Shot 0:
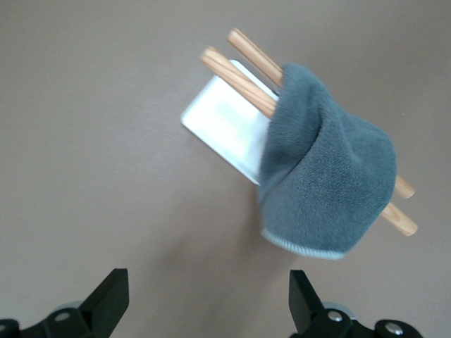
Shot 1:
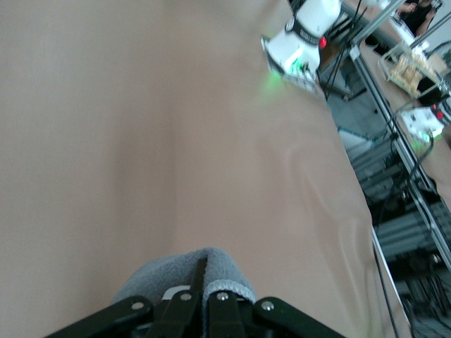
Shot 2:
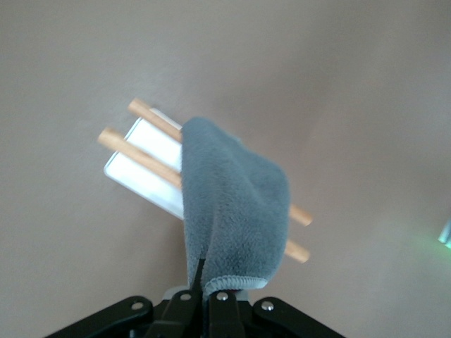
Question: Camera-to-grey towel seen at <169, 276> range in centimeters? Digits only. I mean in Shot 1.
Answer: 16.6

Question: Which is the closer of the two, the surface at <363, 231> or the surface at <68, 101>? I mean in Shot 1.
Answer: surface at <68, 101>

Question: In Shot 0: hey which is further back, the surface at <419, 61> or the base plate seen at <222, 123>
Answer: surface at <419, 61>

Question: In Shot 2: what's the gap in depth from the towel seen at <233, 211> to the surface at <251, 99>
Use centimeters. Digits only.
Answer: 26.3

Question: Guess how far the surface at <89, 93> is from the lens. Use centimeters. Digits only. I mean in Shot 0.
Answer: 32.1

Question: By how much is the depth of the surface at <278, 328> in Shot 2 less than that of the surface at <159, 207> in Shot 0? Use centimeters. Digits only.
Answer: 23.3

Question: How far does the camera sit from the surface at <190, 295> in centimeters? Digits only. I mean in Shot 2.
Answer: 11.7

